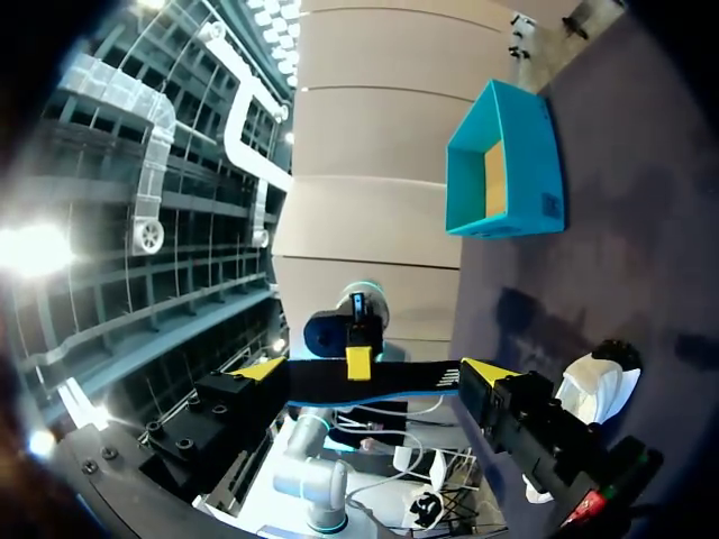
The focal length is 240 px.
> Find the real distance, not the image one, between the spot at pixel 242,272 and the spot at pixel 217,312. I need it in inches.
62.4
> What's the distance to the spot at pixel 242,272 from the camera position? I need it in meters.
5.642
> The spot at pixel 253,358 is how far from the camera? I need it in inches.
232.6
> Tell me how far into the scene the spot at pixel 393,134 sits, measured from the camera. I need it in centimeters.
162.0
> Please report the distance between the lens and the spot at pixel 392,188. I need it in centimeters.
179.7
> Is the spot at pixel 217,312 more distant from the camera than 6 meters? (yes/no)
No.
